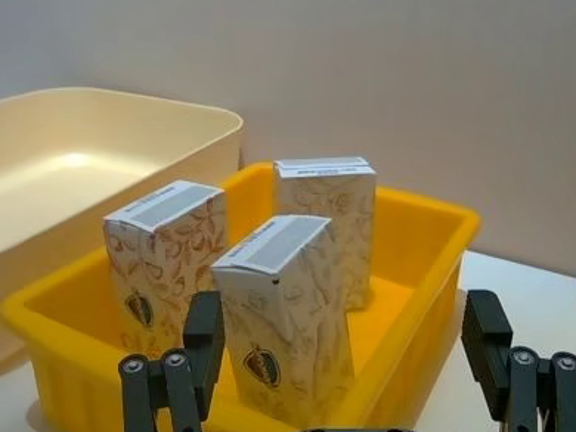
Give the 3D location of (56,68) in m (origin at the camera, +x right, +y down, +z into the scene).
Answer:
(-0.265, -0.170, 0.669)

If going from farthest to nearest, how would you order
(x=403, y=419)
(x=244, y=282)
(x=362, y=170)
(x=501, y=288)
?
1. (x=501, y=288)
2. (x=362, y=170)
3. (x=403, y=419)
4. (x=244, y=282)

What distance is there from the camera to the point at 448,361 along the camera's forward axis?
0.36 meters

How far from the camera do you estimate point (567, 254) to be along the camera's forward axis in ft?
1.51

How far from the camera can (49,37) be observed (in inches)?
25.73

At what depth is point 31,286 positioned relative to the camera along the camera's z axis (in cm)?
29.5

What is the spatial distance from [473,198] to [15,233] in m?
0.39

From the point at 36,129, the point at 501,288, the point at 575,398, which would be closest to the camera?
the point at 575,398

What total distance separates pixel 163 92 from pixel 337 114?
7.84 inches

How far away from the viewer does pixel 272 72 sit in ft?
1.73

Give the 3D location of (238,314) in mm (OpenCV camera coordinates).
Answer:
(-22, 44, 264)

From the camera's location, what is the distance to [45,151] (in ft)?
2.04

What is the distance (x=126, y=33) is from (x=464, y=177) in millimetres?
369

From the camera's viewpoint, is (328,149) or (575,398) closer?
(575,398)

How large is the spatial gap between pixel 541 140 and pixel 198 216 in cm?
27.7

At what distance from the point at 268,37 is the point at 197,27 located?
0.08 m

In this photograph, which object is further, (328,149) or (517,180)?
(328,149)

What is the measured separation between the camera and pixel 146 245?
288 millimetres

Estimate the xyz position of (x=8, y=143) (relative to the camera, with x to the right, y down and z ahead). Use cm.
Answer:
(-27.9, -7.3, 58.4)

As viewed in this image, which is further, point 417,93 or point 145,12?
point 145,12

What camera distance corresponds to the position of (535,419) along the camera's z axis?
0.13 m

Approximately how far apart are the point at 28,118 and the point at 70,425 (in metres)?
0.40

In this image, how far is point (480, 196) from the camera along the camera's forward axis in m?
0.48
